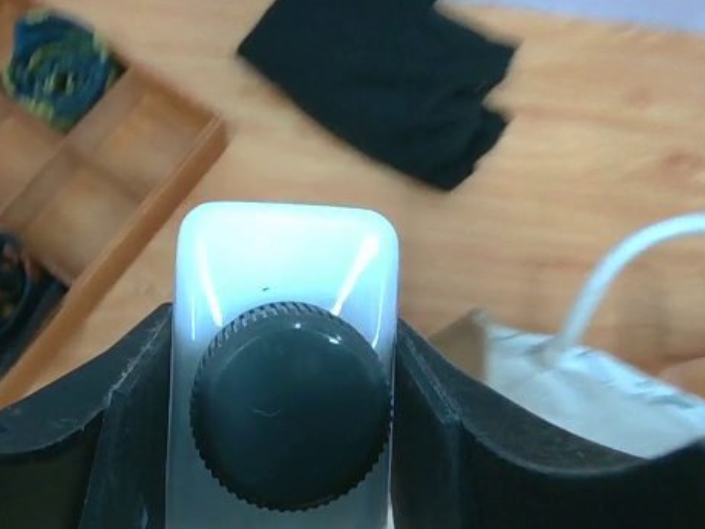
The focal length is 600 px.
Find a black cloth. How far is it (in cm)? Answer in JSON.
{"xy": [353, 40], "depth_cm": 50.6}
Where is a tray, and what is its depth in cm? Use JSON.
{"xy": [85, 193], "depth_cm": 49.7}
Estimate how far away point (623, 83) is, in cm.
56.0
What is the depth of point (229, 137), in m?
0.526
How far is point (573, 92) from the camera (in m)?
0.555
